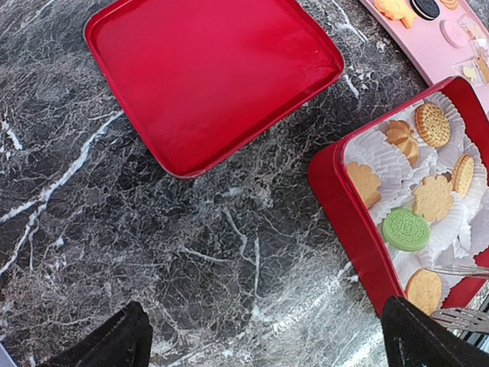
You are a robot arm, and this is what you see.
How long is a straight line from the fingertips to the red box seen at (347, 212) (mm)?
About 120 mm
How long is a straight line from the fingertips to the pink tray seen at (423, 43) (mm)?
About 346 mm
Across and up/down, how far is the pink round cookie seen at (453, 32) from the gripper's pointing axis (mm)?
264 mm to the right / 134 mm up
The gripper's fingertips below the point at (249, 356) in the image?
No
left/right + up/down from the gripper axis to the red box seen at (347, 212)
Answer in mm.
58 mm to the right / 21 mm down
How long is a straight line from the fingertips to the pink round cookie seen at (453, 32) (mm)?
About 418 mm
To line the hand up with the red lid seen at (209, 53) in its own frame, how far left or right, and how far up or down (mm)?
48 mm to the left / 82 mm up
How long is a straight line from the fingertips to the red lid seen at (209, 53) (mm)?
About 215 mm
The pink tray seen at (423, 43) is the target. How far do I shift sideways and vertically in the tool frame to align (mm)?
194 mm to the right / 106 mm up
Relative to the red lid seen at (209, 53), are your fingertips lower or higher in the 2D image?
Lower
